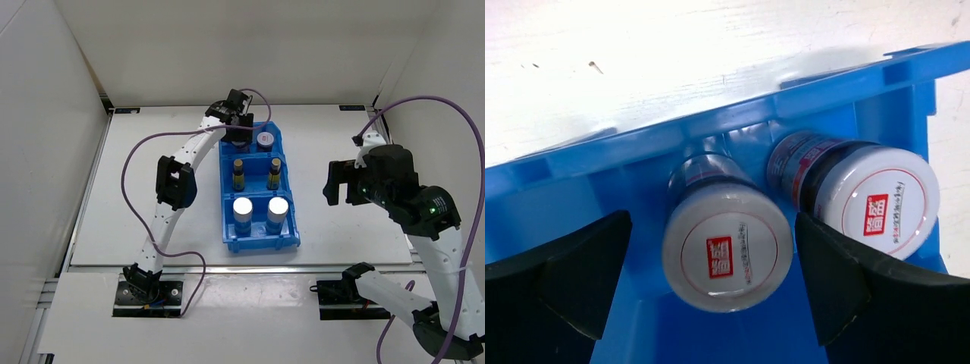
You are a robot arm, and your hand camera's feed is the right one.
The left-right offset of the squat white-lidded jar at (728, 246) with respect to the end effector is 8 mm to the right.
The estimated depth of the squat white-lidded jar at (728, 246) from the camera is 124 mm.
